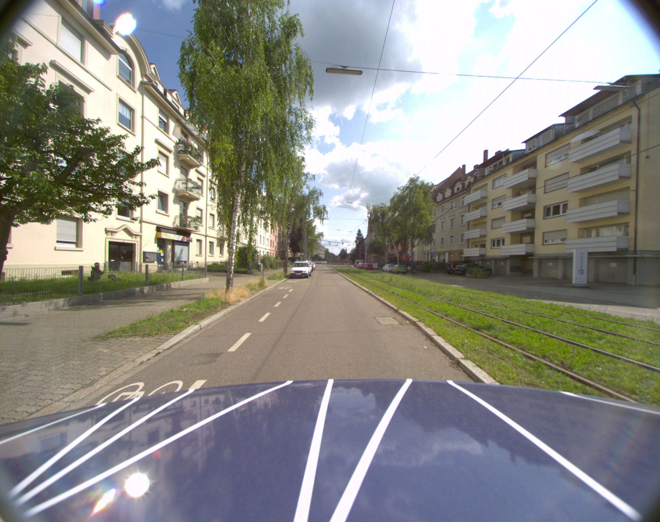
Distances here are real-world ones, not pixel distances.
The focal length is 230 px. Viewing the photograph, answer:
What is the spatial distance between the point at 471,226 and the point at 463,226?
2.27m

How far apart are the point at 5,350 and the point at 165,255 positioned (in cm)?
1758

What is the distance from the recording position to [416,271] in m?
40.8

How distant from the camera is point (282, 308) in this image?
8282mm

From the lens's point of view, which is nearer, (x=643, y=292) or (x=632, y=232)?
(x=643, y=292)

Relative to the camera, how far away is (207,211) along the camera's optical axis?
25604 mm

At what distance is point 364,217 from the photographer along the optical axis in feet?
150

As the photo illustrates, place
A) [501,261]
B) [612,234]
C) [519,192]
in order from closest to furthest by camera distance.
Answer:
[612,234]
[519,192]
[501,261]

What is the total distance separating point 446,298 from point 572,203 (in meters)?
23.2

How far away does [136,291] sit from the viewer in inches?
350

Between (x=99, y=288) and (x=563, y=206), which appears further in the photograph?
(x=563, y=206)

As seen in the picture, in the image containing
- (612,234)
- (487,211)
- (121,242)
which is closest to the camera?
(121,242)

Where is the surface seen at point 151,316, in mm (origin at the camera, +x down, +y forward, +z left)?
(1463, 6405, 4966)

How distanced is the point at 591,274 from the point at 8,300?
35.1 metres

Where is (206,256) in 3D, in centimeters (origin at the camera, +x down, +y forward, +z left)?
(-74, 2569, 1387)

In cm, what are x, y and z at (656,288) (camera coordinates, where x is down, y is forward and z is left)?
(180, 1710, -2397)

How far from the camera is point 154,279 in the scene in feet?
35.7

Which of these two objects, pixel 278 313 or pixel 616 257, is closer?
pixel 278 313

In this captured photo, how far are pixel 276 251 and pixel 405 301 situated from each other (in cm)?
6039

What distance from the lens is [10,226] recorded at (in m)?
6.32

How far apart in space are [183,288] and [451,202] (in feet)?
149

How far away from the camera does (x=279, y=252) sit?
230ft

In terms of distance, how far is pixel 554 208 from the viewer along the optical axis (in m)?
26.0
